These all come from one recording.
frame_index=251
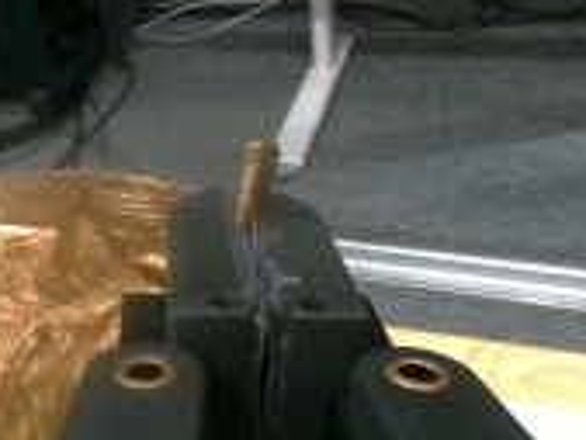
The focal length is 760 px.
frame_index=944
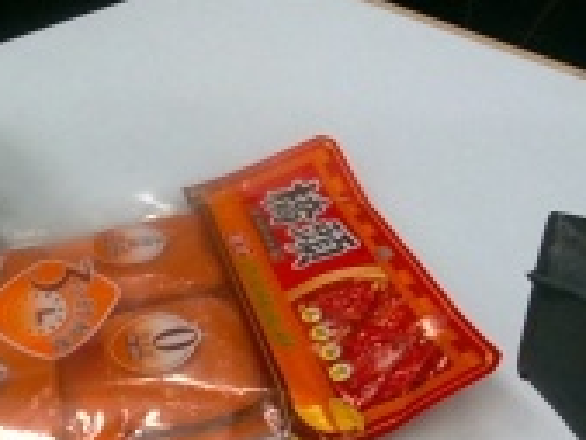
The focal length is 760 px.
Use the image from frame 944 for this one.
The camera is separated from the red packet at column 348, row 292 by 0.33 m.
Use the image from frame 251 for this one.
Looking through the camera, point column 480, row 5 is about 1.92 m away.
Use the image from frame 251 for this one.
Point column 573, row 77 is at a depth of 1.66 m.
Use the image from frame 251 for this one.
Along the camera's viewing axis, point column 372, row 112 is 1.62 m out.
